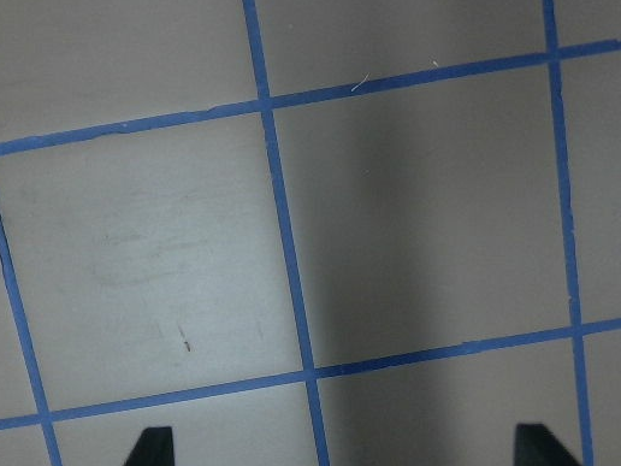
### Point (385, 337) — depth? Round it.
49 cm

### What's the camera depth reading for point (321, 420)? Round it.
50 cm

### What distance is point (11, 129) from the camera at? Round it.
45 cm

